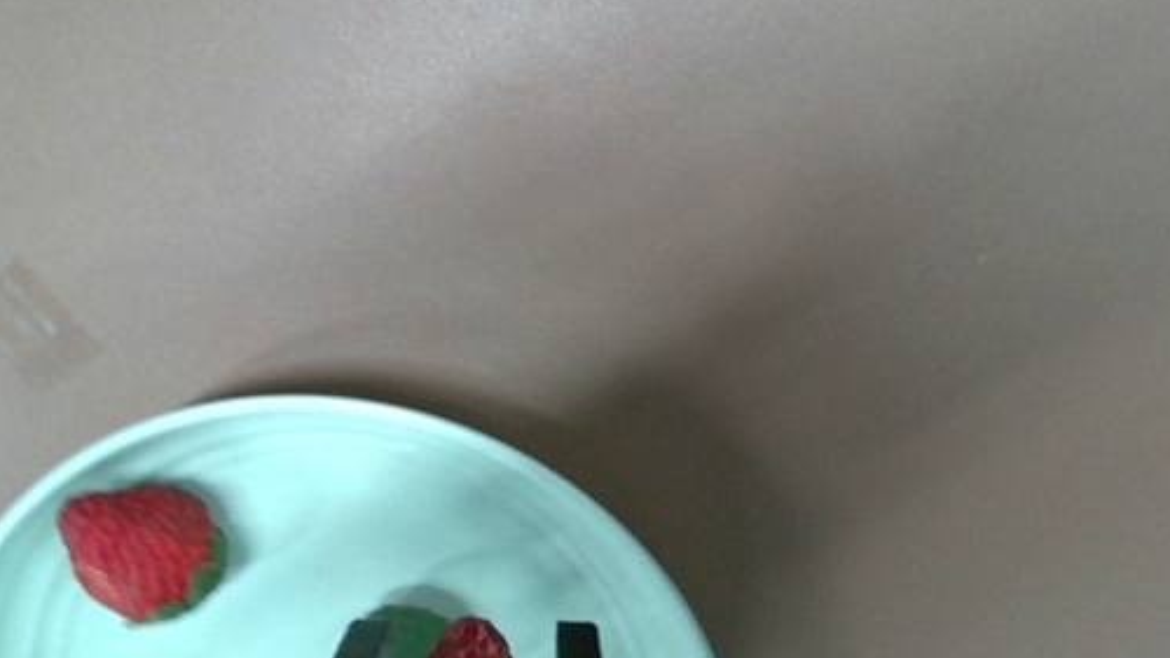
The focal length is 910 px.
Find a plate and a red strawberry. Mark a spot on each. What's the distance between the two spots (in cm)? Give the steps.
Plate: at (356, 506), depth ≈ 22.4 cm
Red strawberry: at (148, 544), depth ≈ 20.3 cm
Gap across the image ≈ 4.3 cm
Depth gap = 22.4 − 20.3 = 2.1 cm
Straight-line distance = √(gap across the image² + depth gap²) = √(4.3² + 2.1²) = 4.8 cm
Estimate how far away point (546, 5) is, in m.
0.20
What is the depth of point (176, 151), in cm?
20.9
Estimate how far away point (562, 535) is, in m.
0.21
